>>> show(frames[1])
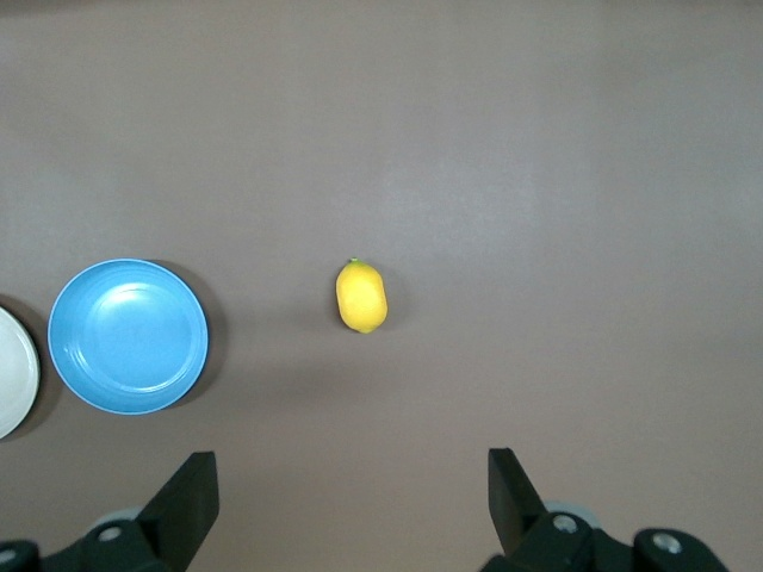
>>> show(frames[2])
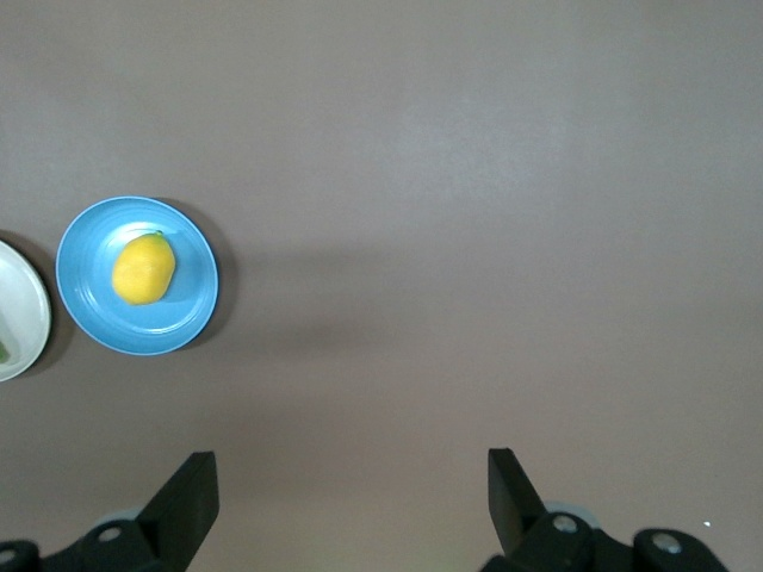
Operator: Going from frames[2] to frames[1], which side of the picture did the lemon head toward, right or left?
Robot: Right
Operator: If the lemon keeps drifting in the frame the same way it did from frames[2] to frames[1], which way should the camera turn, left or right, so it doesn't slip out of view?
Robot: Right
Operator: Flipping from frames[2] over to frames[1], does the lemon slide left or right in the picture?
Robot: Right
